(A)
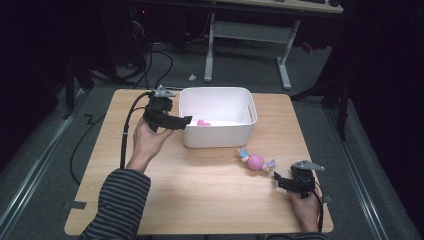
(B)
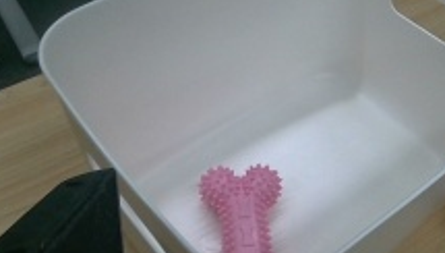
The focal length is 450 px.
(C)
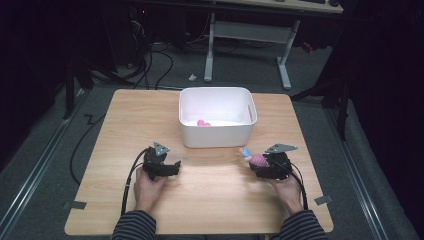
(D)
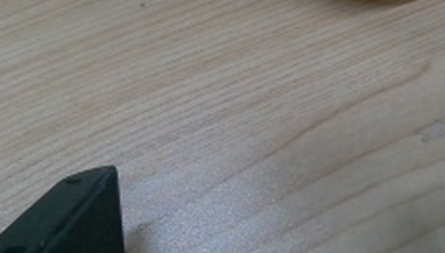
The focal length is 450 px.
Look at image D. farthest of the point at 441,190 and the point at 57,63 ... The point at 57,63
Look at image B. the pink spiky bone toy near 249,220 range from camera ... 28.9 cm
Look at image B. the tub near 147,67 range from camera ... 29.2 cm
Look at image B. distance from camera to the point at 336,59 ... 39.8 cm
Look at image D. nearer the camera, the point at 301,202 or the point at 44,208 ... The point at 44,208
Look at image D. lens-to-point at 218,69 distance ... 13.2 cm
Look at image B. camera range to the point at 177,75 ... 31.3 cm
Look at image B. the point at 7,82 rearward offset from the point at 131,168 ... 97.6 cm
